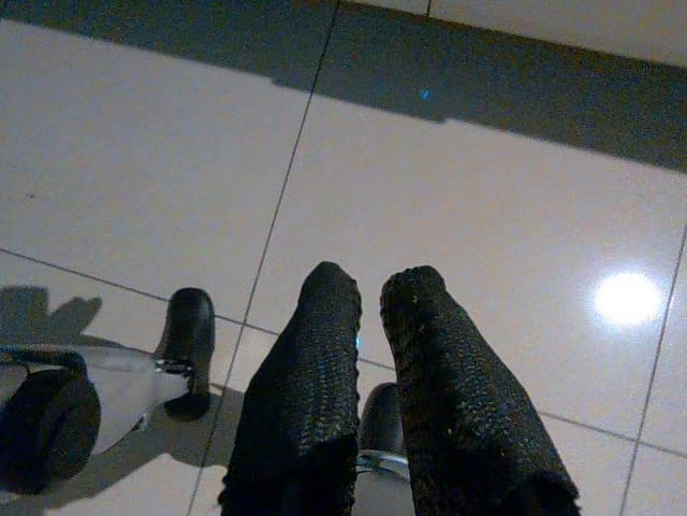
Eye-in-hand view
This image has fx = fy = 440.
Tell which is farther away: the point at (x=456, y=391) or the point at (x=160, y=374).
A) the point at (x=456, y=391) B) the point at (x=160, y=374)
B
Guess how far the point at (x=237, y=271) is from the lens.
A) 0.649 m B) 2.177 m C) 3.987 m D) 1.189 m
A
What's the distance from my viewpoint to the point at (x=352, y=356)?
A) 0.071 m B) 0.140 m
A
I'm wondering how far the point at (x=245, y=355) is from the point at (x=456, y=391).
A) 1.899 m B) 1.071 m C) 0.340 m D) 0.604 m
D
